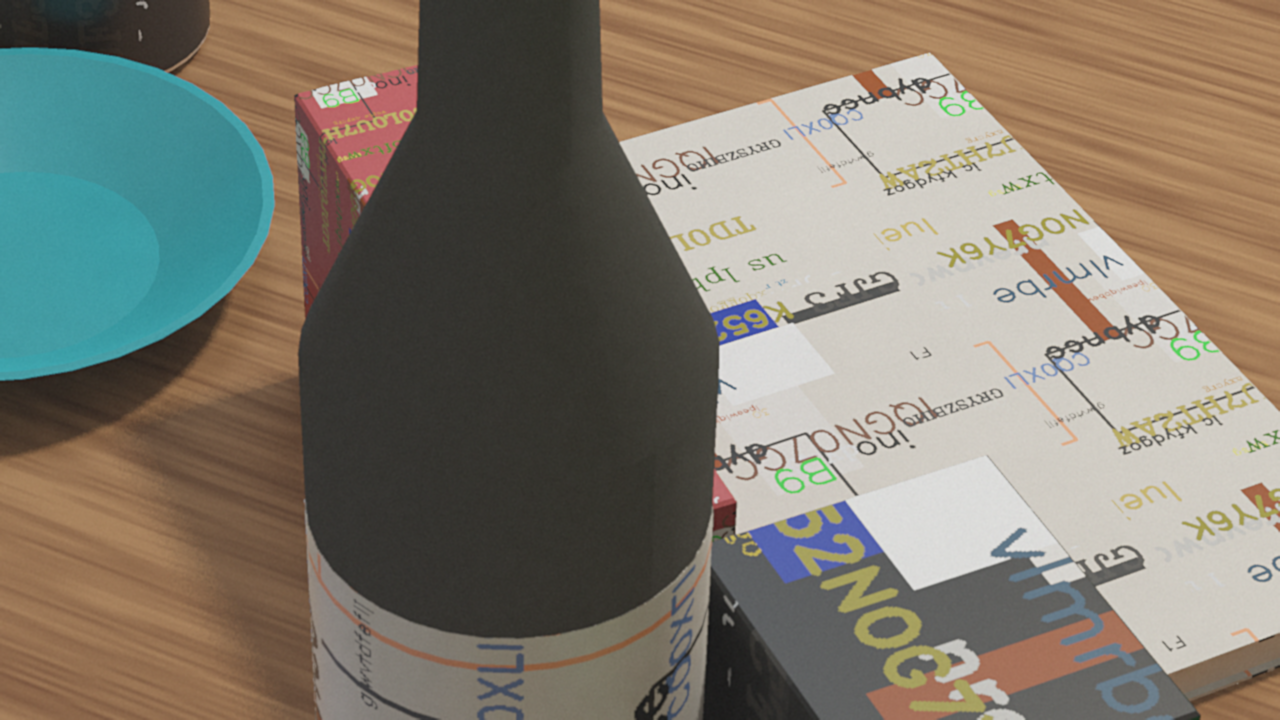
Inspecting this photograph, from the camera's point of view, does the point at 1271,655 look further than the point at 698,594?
Yes

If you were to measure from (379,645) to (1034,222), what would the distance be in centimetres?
35.5

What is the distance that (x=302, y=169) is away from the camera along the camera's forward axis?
0.866 meters

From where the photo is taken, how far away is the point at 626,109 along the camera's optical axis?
1.004 meters

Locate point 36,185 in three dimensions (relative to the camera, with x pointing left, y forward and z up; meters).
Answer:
(0.165, 0.964, 0.048)

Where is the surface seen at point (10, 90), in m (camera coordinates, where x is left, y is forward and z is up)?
(0.174, 0.975, 0.075)

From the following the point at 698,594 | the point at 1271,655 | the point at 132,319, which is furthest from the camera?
the point at 132,319

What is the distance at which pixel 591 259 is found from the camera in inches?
23.55

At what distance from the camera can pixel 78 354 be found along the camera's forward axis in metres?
0.898

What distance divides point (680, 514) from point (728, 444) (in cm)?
24.6

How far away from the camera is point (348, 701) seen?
659 mm

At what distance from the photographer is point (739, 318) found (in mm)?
914

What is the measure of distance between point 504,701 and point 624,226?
0.310 feet

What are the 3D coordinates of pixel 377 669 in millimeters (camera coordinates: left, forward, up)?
(48, 645, -57)

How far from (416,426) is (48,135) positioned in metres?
0.395

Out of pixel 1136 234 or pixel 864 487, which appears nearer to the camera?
pixel 864 487

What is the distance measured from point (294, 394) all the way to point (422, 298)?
312 millimetres

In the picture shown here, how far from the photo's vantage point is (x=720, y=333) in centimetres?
90.9

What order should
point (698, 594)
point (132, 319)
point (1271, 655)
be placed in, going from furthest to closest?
1. point (132, 319)
2. point (1271, 655)
3. point (698, 594)

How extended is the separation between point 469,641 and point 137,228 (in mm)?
349

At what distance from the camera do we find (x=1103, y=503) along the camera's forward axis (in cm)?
86.3

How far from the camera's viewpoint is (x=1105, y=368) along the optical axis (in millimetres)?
902

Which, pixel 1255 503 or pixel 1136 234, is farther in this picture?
pixel 1136 234
